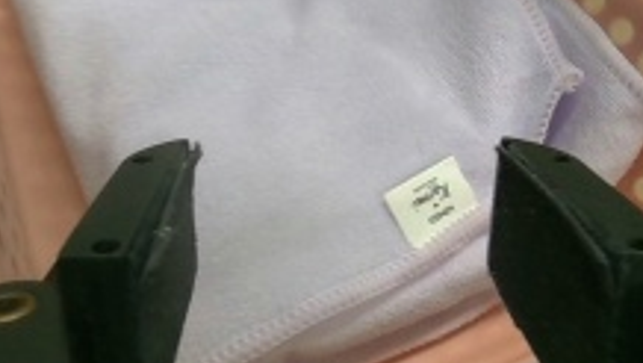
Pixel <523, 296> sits 4 inches from the camera.
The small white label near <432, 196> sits 8 inches from the camera.
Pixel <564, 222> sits 3 inches from the camera.
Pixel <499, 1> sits 9 inches from the camera.
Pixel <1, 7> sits 10 inches from the camera.
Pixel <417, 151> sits 9 inches from the camera.
